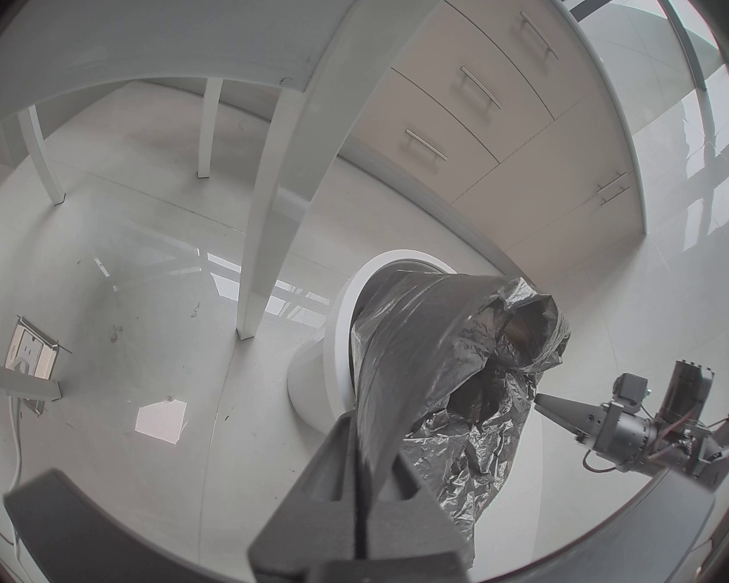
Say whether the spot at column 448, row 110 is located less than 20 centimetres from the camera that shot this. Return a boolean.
false

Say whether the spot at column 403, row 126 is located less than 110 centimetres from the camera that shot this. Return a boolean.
true

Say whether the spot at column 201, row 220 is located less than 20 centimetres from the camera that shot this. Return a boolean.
false

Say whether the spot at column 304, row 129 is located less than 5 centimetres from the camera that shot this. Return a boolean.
false

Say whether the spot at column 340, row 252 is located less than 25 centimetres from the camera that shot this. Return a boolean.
false

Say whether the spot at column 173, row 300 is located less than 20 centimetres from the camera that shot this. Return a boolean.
false

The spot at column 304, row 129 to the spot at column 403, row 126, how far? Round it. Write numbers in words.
sixty-four centimetres

